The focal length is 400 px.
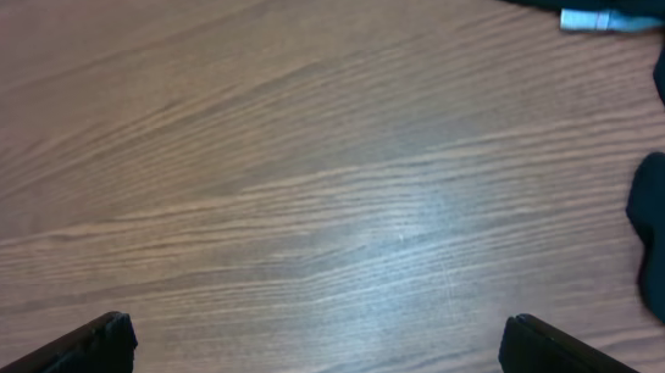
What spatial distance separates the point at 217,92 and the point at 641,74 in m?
0.38

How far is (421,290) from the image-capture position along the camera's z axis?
0.31m

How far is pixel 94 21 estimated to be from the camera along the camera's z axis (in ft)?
1.65

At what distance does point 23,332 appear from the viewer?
37.9 cm

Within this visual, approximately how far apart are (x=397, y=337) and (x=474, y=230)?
10.3 centimetres

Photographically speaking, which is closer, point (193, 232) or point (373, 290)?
point (373, 290)

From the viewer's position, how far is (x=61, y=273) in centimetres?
39.1

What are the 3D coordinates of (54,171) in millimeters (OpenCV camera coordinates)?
(-318, -17, 437)

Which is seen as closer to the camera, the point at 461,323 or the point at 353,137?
the point at 461,323

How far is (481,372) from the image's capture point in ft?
0.94

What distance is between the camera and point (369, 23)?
1.325 feet

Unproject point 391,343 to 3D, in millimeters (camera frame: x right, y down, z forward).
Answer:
(45, 121, 305)

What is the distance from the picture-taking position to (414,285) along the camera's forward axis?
31.5 centimetres

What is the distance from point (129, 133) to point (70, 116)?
9.7cm

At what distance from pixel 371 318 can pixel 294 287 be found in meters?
0.07

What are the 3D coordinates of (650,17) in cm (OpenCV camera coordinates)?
(25.3, -13.4, 32.3)

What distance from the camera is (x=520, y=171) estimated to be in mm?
325

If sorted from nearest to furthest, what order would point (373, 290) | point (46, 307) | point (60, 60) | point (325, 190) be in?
point (373, 290)
point (325, 190)
point (46, 307)
point (60, 60)

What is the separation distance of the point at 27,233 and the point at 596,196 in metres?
0.55

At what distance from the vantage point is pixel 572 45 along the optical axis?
348 mm

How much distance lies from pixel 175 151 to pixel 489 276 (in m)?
0.32

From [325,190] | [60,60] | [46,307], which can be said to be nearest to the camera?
[325,190]

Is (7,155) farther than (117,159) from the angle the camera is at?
Yes
